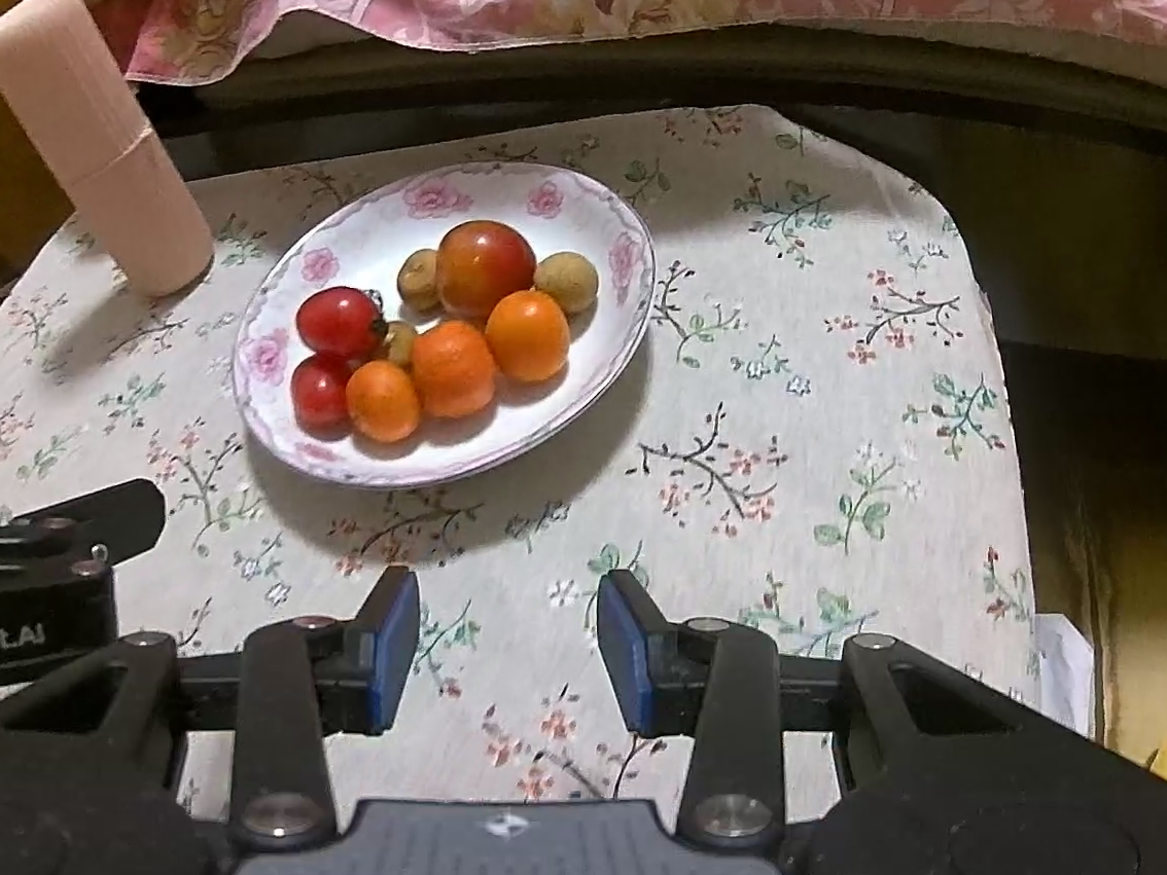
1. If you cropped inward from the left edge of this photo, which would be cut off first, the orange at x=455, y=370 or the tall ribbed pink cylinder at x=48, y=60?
The tall ribbed pink cylinder
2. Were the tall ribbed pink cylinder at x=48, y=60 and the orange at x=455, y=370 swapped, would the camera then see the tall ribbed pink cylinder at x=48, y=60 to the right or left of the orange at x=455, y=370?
Right
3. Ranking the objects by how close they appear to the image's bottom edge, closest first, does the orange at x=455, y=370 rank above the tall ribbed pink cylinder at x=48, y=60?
Yes
